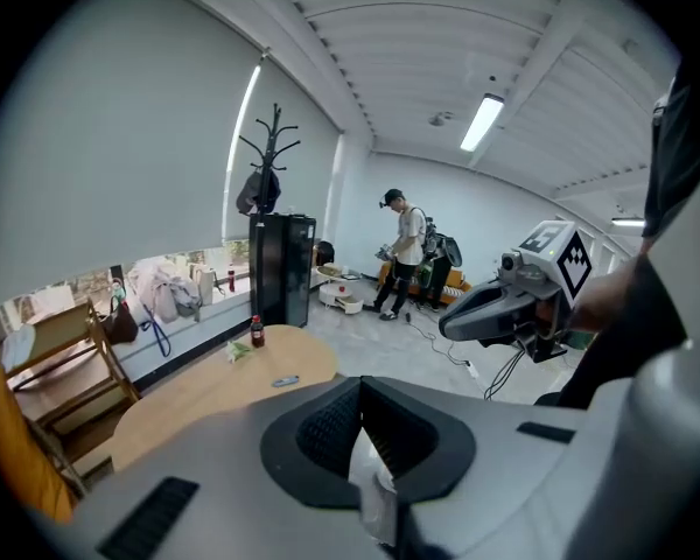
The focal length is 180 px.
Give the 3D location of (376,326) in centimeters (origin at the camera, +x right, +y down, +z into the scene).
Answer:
(31.0, 54.7, 202.7)

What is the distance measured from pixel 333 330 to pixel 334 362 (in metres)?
1.03

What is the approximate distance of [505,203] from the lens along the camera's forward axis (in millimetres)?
2509

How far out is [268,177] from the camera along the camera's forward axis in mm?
986

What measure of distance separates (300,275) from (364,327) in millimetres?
959

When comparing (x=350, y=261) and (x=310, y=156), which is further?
(x=350, y=261)

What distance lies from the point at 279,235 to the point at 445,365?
1869 mm

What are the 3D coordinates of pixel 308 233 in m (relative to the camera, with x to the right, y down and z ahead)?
(-0.350, -0.390, 1.449)

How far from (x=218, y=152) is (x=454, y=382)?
8.850 feet

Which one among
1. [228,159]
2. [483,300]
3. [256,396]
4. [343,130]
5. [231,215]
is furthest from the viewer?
[343,130]

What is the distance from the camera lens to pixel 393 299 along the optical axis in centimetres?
282.7

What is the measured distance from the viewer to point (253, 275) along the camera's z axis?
4.270ft

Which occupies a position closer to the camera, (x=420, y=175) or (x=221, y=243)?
(x=221, y=243)

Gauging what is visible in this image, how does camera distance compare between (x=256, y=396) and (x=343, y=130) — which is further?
(x=343, y=130)

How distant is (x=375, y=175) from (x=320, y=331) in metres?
3.10

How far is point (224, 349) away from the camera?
68.3cm

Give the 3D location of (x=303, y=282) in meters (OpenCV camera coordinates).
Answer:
(-0.417, 0.025, 1.568)

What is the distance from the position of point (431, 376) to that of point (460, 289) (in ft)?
6.85

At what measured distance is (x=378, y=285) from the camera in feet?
10.77

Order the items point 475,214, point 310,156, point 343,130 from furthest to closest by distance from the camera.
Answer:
point 475,214, point 343,130, point 310,156

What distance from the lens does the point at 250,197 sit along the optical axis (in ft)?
3.25

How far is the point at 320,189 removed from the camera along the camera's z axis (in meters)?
2.38

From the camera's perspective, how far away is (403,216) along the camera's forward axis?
1.88 m
